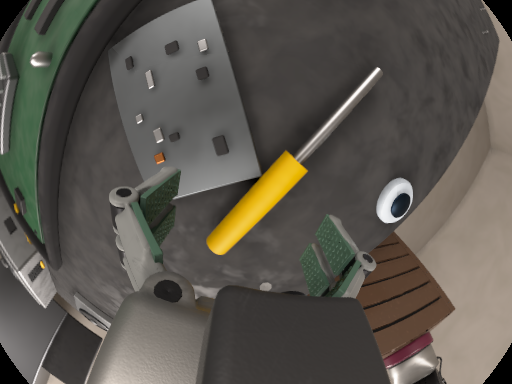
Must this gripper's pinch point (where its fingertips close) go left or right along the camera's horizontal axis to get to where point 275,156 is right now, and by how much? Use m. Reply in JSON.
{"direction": "right", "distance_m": 0.026}

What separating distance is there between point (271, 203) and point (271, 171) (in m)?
0.029

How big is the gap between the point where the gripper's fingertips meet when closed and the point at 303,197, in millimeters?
84

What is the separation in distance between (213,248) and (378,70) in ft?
0.829

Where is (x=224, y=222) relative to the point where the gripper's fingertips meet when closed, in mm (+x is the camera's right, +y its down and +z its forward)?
(-26, 9, 47)

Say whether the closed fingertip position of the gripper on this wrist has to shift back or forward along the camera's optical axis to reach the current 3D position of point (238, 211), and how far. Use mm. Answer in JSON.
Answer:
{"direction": "forward", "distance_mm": 37}

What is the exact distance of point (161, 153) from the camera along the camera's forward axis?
0.157m

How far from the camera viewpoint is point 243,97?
5.86 inches

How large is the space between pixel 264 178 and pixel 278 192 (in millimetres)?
18

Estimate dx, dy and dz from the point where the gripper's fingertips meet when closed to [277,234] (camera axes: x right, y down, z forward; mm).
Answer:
(33, 29, 78)

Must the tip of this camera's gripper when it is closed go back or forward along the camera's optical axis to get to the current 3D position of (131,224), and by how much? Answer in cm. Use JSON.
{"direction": "back", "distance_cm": 7.5}

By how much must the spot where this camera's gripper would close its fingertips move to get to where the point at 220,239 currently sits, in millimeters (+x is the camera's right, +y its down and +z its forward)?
(-31, 27, 47)

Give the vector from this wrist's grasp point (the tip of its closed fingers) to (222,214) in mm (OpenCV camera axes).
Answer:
(-31, 3, 65)

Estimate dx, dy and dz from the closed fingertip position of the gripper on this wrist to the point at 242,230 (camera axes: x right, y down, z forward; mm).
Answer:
(-7, 16, 42)

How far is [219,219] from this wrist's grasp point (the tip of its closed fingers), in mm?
77

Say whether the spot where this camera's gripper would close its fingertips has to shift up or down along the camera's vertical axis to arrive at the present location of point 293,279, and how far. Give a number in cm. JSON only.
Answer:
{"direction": "down", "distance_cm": 11.2}

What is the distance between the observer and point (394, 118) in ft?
0.496

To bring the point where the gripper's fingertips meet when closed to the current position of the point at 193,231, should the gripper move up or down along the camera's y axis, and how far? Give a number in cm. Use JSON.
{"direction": "down", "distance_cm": 2.7}

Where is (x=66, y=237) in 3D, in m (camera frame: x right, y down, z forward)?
(-0.427, 0.103, 0.230)

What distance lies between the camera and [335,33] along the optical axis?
0.384 ft
